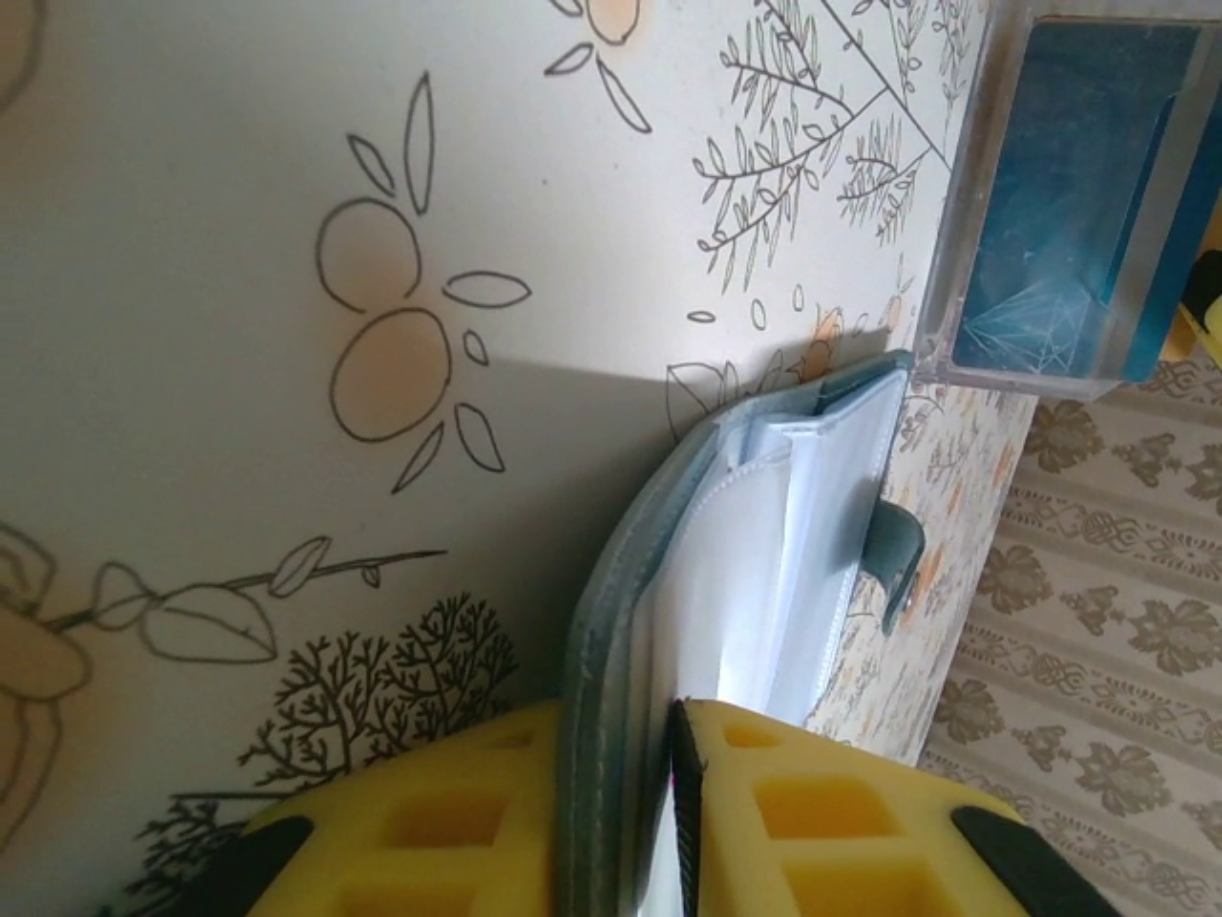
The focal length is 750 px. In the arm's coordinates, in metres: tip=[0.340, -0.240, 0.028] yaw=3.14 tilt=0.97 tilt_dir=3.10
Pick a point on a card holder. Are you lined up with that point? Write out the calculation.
Card holder: pixel (764, 537)
Going straight down, the gripper lands at: (554, 691)
Gap right in the picture ≈ 0.045 m
Gap up in the picture ≈ 0.003 m
Picture right, in the arm's axes = (cos(yaw), sin(yaw)) = (cos(3.14), sin(3.14)) = (-1.000, 0.002)
Picture up, in the arm's axes = (-sin(yaw), cos(yaw)) = (-0.002, -1.000)
Move = gap right × picture right + gap up × picture up = 0.045 × (-1.000, 0.002) + 0.003 × (-0.002, -1.000) = (-0.045, -0.003) m
Target = tip + move = (0.340, -0.240) + (-0.045, -0.003) = (0.295, -0.243) m
Distance to move = √((-0.045)² + (-0.003)²) = 0.045 m
Lined up (within 0.02 m)? 0.045 ≥ 0.02, so no
